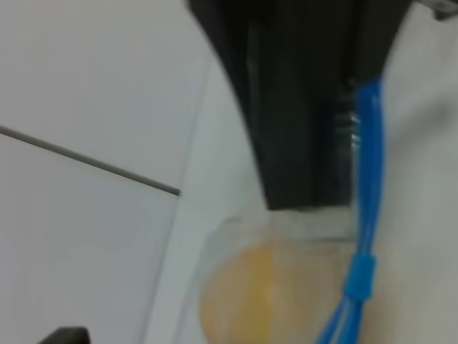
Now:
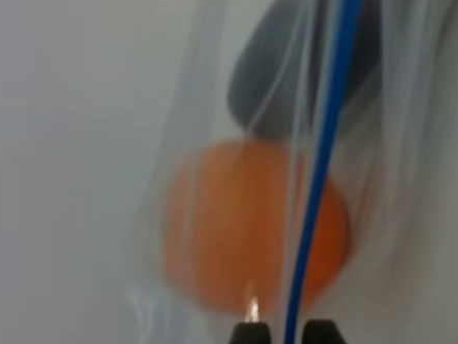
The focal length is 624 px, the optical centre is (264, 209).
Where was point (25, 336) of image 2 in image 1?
out of view
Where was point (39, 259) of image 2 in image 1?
out of view
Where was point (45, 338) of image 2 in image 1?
out of view
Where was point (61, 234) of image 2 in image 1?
out of view
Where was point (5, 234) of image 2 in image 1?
out of view
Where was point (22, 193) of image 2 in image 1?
out of view
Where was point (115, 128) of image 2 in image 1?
out of view
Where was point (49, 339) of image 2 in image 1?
out of view
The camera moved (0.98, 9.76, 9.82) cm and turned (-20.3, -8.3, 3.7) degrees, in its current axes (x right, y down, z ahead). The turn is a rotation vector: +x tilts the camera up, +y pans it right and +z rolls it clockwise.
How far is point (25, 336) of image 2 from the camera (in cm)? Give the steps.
Match in image 1: out of view, so can't triangulate
Depth ≈ 37.7 cm
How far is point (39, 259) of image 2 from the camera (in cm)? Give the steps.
Match in image 1: out of view, so can't triangulate
Depth ≈ 37.4 cm
